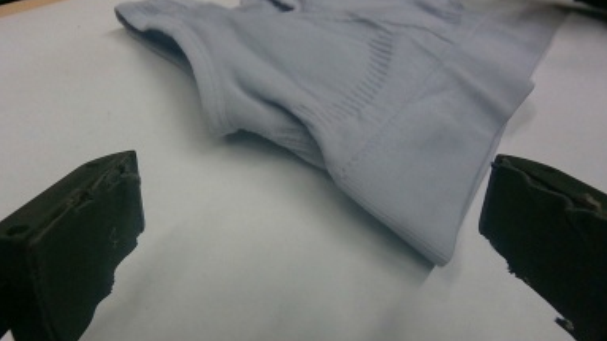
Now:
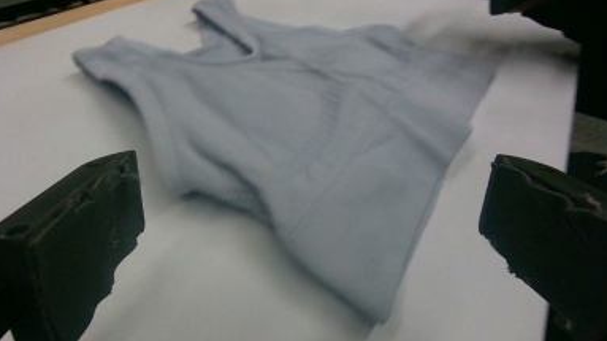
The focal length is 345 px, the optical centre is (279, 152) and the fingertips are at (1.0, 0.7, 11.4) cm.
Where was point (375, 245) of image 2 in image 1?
[432, 190]
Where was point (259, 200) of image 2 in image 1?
[310, 136]
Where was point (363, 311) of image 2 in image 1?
[421, 252]
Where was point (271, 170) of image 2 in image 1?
[322, 109]
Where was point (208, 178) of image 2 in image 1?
[256, 115]
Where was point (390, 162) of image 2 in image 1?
[446, 111]
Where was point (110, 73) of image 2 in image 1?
[153, 22]
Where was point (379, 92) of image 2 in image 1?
[433, 42]
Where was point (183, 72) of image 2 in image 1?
[227, 19]
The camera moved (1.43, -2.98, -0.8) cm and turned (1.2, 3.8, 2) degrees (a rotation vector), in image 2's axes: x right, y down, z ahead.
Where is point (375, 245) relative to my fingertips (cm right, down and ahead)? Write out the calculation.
Match in image 1: (432, 190)
Lens distortion: small
With the camera's turn undone = (432, 190) rotated by (-1.2, -3.8, -2) degrees = (407, 191)
Disparity in y = 191 - 245 = -54 px
Pixels from centre = 191 - 152 = 39 px
Depth = (focal length × move down - pixels from centre × move ahead) / disparity = (345 × (-2.98) - 39 × (-0.8)) / (-54) = (-1028.1 - (-31.2)) / (-54) = -996.9 / (-54) = 18.5 cm
Right of the camera = (x - centre x) × depth / focal length = (375 - 279) × 18.5 / 345 = 5.1 cm
Down from the camera = (y - centre y) × depth / focal length = (245 - 152) × 18.5 / 345 = 5.0 cm
Offset = (right, down, depth) - fingertips = (5.1, 5.0, 18.5) - (1.0, 0.7, 11.4) = (4.1, 4.3, 7.1) cm
Between the fingers? no
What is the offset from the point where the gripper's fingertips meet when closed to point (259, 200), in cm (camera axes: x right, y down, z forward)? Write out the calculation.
Match in image 1: (310, 136)
Lens distortion: small
With the camera's turn undone = (310, 136) rotated by (-1.2, -3.8, -2) degrees = (287, 143)
Disparity in y = 143 - 200 = -57 px
Pixels from centre = 143 - 152 = -9 px
Depth = (focal length × move down - pixels from centre × move ahead) / disparity = (345 × (-2.98) - (-9) × (-0.8)) / (-57) = (-1028.1 - 7.2) / (-57) = -1035.3 / (-57) = 18.2 cm
Right of the camera = (x - centre x) × depth / focal length = (259 - 279) × 18.2 / 345 = -1.1 cm
Down from the camera = (y - centre y) × depth / focal length = (200 - 152) × 18.2 / 345 = 2.5 cm
Offset = (right, down, depth) - fingertips = (-1.1, 2.5, 18.2) - (1.0, 0.7, 11.4) = (-2.1, 1.8, 6.8) cm
Between the fingers? no
